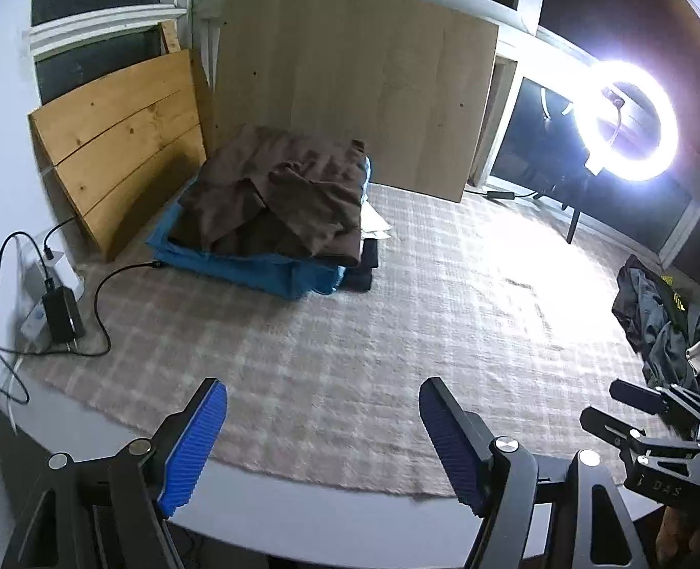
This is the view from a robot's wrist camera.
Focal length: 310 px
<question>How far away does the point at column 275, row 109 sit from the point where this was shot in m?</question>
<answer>0.534</answer>
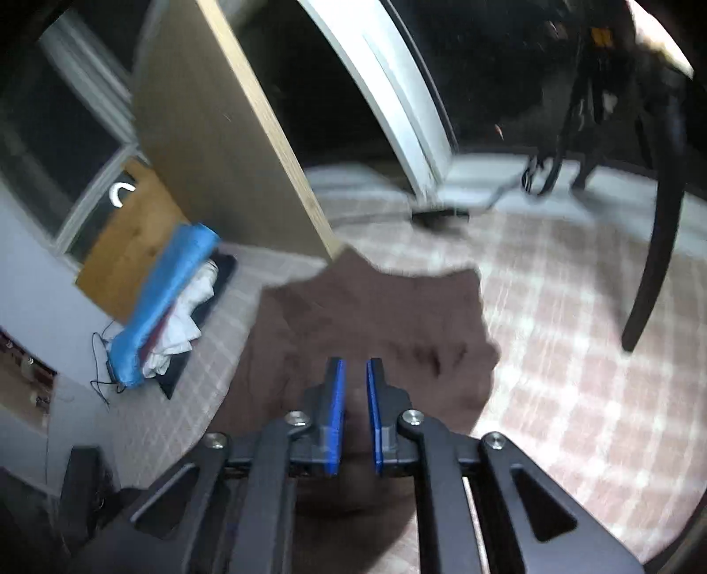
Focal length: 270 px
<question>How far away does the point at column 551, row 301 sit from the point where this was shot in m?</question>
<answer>0.182</answer>
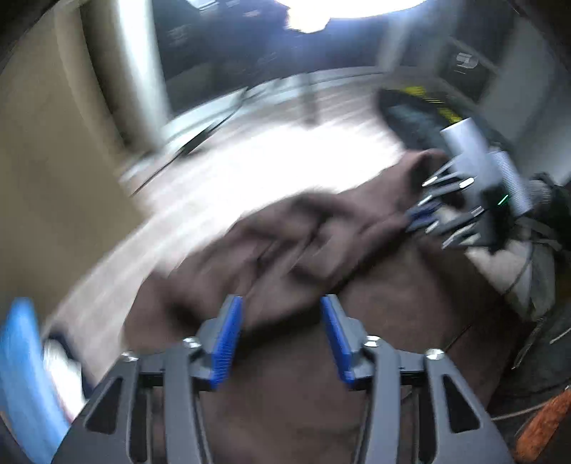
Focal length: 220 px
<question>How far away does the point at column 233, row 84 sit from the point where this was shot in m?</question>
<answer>0.357</answer>
